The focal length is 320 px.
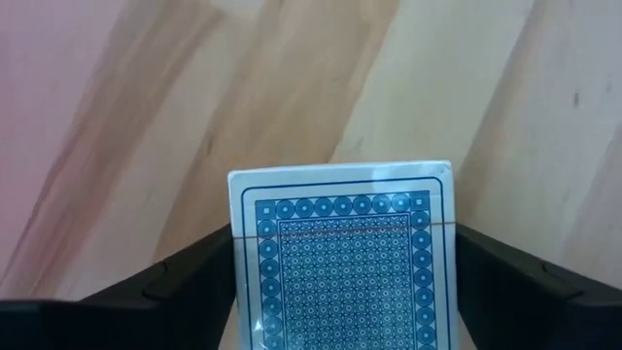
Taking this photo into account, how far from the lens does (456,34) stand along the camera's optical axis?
11.1cm

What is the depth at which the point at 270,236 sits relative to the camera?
0.297ft

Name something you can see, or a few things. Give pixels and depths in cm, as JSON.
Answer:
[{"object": "blue-backed card pack", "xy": [346, 258], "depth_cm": 9.1}]

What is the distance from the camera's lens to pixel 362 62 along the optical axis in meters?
0.111

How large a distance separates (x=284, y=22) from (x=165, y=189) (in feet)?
0.235

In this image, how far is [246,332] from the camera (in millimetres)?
91

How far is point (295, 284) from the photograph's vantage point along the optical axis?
9.1 cm

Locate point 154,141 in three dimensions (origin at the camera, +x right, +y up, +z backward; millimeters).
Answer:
(-56, 13, -109)

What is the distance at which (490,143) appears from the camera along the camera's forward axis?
0.112 meters

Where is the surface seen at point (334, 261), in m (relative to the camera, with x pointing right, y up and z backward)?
(0.006, -0.024, -0.091)

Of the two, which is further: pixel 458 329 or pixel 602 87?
pixel 602 87

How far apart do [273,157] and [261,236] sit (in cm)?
3.1

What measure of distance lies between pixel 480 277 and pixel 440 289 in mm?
14

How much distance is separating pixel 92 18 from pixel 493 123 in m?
0.146

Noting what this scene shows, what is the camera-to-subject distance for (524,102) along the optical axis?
0.369 feet

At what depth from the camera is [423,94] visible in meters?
0.111
